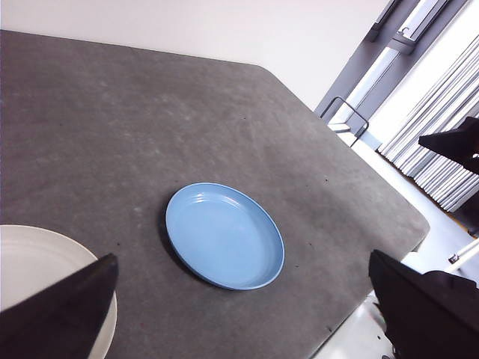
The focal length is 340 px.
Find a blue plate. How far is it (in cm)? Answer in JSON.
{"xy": [225, 235], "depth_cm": 53.9}
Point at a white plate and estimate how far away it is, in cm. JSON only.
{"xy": [37, 270], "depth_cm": 37.8}
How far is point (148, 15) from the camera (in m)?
0.827
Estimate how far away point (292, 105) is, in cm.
111.4
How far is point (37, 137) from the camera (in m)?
0.508
